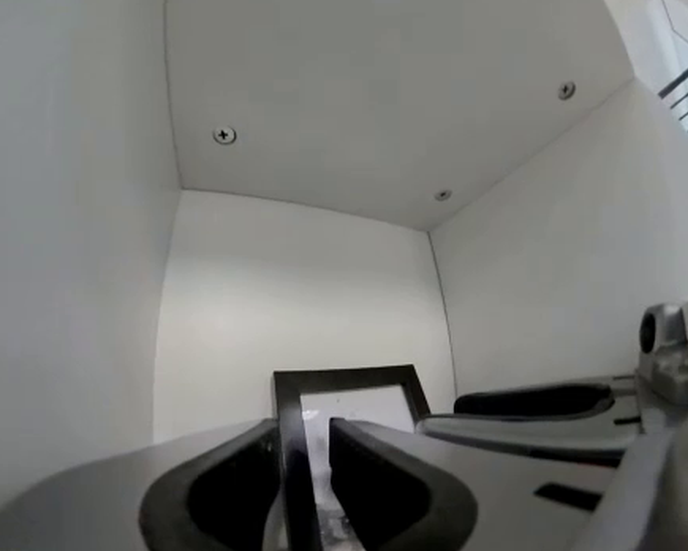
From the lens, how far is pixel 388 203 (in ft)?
0.713

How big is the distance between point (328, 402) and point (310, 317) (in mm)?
62

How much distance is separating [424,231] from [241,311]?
21.2cm

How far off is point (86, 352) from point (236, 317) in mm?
100

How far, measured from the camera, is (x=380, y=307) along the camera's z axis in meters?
0.204

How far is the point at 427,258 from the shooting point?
256 mm

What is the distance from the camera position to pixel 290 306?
0.167 metres

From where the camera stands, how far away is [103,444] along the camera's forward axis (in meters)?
0.046

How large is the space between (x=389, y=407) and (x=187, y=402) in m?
0.135

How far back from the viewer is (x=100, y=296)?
57 millimetres

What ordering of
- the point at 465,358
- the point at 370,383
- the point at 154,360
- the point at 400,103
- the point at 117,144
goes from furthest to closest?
the point at 465,358
the point at 370,383
the point at 400,103
the point at 154,360
the point at 117,144

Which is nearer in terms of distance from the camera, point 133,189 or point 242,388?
point 133,189

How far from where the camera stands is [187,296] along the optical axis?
13.6 cm

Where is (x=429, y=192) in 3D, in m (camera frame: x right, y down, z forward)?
(0.076, -0.074, 0.208)

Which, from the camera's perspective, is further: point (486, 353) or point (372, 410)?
point (486, 353)

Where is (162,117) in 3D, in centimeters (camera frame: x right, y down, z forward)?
(-9.1, -8.7, 9.4)

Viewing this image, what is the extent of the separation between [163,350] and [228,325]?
0.148 ft

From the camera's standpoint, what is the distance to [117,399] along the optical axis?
6.3 centimetres

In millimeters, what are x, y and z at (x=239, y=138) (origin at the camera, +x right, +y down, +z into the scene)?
(-63, -90, 135)

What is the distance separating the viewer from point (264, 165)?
0.159 metres

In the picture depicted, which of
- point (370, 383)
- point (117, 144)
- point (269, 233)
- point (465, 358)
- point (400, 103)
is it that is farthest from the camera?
point (465, 358)

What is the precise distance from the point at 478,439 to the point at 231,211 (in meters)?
0.207

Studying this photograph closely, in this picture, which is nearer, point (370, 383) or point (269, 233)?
point (370, 383)
